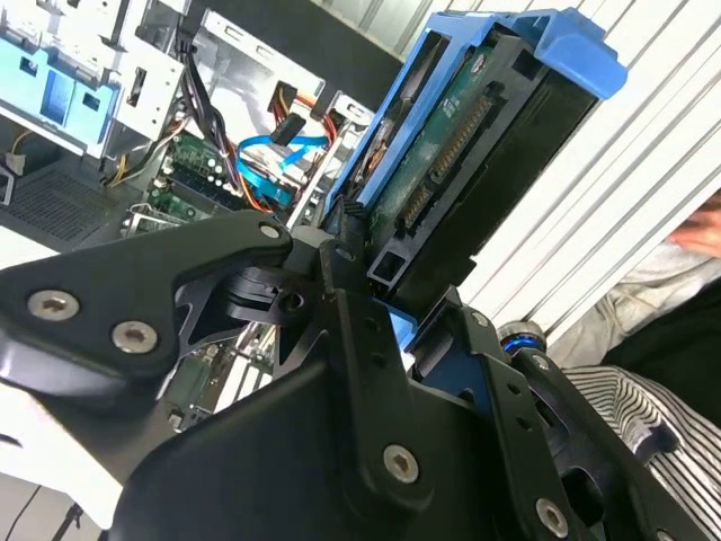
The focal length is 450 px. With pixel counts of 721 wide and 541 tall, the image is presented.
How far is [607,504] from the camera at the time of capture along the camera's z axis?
0.290 feet

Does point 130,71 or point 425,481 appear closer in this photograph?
point 425,481

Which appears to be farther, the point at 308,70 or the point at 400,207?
the point at 308,70

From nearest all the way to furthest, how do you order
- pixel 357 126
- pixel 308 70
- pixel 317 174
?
pixel 308 70
pixel 357 126
pixel 317 174

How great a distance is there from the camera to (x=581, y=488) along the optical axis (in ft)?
0.313

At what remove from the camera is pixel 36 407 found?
0.061m

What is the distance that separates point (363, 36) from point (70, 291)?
260mm

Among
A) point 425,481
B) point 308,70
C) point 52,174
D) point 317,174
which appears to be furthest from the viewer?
point 52,174

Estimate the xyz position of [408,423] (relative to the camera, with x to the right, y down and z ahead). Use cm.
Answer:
(0.8, 2.4, 7.0)

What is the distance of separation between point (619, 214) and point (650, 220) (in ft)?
0.122

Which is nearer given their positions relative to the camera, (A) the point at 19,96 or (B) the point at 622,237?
(A) the point at 19,96

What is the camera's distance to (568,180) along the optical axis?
1.610 feet

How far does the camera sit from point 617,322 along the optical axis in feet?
2.668

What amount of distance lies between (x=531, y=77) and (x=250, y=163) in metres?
0.374

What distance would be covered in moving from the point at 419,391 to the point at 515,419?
0.061 ft

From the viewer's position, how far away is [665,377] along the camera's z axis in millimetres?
753

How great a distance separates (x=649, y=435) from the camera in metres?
0.693

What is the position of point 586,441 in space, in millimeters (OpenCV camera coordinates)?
(51, 38, 98)

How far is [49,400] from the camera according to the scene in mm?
62

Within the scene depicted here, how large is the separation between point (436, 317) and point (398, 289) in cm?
1.4

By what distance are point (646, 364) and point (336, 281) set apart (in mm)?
868

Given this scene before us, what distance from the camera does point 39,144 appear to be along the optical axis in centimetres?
44.9

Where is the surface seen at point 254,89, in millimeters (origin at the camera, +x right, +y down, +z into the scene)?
(-108, -185, 460)
